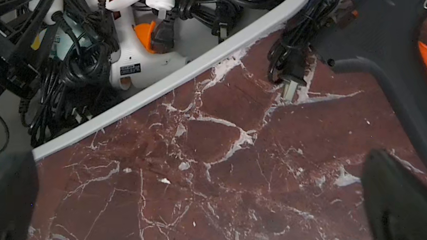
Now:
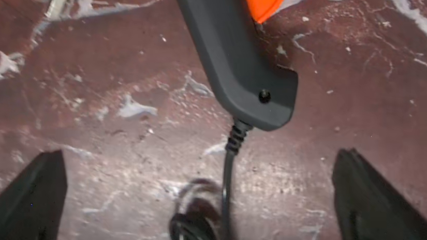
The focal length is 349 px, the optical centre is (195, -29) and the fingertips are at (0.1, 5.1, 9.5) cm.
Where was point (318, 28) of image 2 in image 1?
out of view
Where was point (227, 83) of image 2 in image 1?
out of view
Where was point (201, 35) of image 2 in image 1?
[406, 112]
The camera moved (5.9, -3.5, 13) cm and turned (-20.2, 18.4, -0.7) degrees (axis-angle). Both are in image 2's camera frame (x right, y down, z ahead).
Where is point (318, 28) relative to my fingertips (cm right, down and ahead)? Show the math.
Same point in image 1: out of view, so can't triangulate
Depth by eye ~ 20.2 cm
Right of the camera ~ 7.1 cm
Down from the camera ~ 3.1 cm
Offset = (right, down, depth) - fingertips = (7.1, 3.1, 20.2) - (0.1, 5.1, 9.5) = (7.0, -2.0, 10.7) cm
Between the fingers? no
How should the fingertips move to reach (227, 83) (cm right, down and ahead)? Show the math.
Same point in image 1: out of view, so can't triangulate
Depth by eye ~ 17.8 cm
Right of the camera ~ 1.6 cm
Down from the camera ~ 5.4 cm
Offset = (right, down, depth) - fingertips = (1.6, 5.4, 17.8) - (0.1, 5.1, 9.5) = (1.5, 0.3, 8.3) cm
Between the fingers? no
